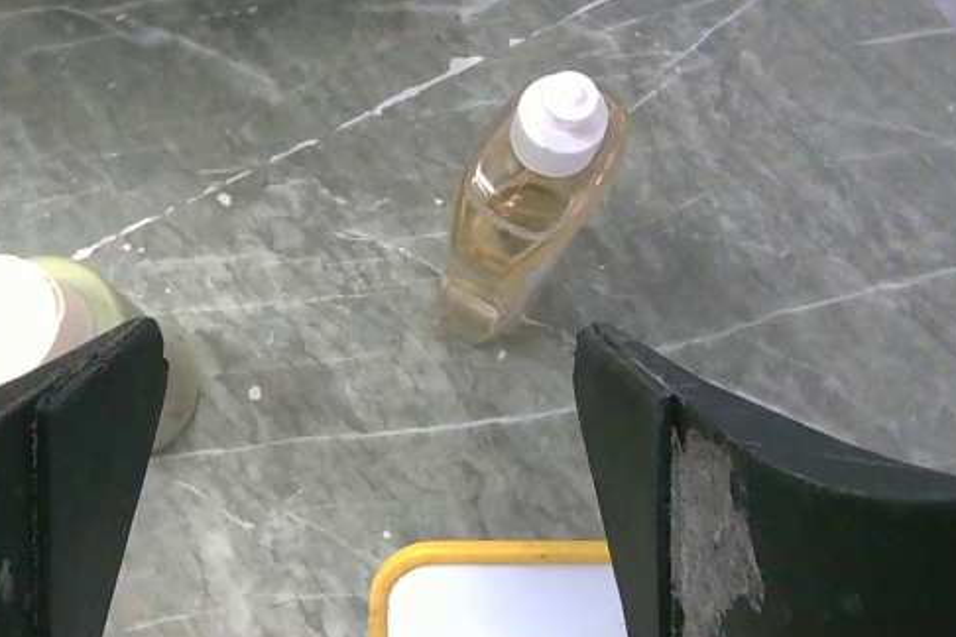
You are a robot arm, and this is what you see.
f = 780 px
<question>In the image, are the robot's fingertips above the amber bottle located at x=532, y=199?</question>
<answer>no</answer>
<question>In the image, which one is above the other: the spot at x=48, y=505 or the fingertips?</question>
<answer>the fingertips</answer>
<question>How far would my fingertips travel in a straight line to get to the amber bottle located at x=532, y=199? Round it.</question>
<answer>14 cm</answer>
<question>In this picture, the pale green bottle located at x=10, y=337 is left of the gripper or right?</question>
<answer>left</answer>
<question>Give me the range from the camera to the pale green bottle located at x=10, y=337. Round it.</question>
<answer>26 cm</answer>
